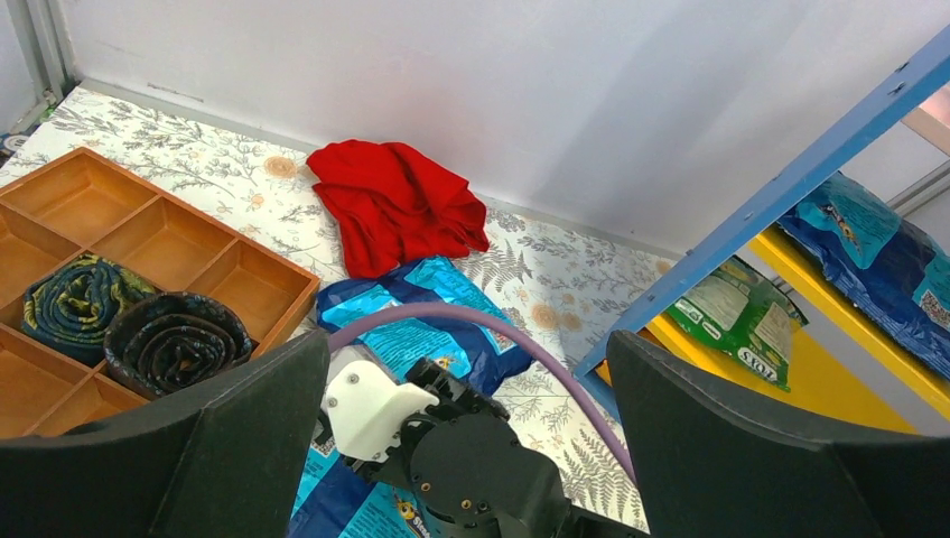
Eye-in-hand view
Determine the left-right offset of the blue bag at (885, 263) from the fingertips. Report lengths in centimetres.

right by 33.4

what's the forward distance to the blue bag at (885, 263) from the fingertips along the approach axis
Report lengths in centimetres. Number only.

17.4

